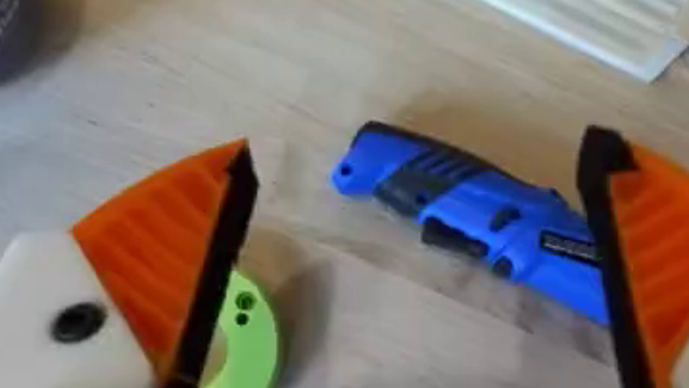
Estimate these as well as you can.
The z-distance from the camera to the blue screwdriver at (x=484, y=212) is 35.7 centimeters.
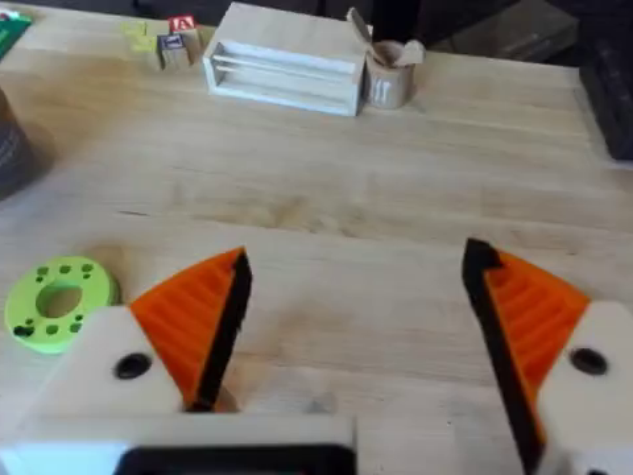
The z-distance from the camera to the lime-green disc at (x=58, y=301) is 46.7 centimeters.
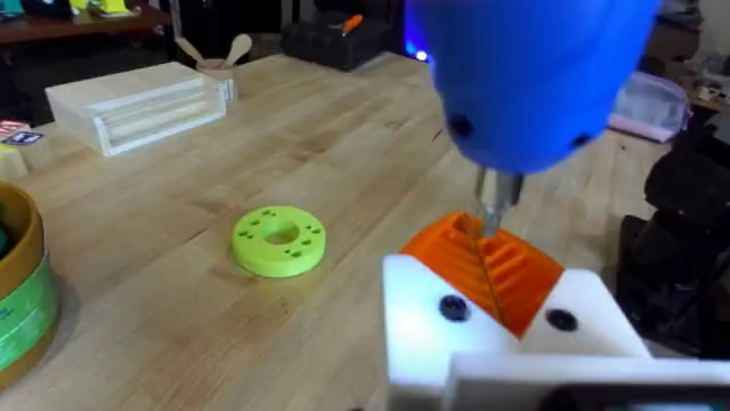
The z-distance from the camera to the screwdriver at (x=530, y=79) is 7.4 centimeters.
